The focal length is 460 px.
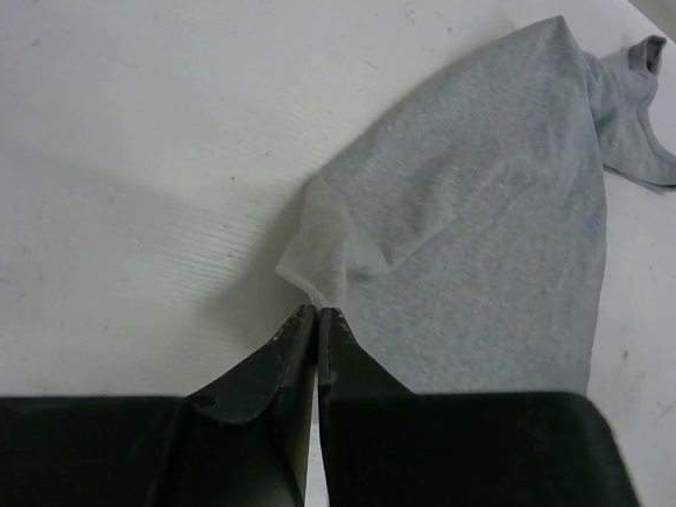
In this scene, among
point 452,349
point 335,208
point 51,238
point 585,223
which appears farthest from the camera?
point 585,223

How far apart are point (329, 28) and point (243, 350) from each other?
0.227m

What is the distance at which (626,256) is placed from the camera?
458mm

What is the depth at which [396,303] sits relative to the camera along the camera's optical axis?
307 millimetres

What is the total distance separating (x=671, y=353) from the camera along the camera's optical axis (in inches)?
18.54

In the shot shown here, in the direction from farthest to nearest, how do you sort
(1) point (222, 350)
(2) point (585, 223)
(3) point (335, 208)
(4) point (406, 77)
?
(2) point (585, 223) > (4) point (406, 77) > (3) point (335, 208) > (1) point (222, 350)

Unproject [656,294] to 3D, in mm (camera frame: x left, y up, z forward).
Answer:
(-333, -43, 474)

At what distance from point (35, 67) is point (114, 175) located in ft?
0.210

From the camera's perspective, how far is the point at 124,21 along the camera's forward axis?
0.824 ft

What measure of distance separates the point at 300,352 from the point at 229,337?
15.8 cm

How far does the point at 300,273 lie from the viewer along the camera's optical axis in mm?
225

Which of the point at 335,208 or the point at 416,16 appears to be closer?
the point at 335,208

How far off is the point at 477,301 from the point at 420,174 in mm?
104

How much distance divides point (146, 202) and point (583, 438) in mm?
244

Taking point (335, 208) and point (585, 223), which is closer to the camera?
point (335, 208)

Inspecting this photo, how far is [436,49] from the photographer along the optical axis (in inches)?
14.60

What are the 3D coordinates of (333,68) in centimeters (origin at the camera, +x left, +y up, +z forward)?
(0.3, 12.8, 31.7)

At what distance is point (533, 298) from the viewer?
37.4 cm

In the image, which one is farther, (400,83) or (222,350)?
(400,83)

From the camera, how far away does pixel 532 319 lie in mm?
369

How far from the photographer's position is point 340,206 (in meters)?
0.286

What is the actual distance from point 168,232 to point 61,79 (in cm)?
9.3

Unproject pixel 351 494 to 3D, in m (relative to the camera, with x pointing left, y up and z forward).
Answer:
(-0.001, -0.016, 0.029)
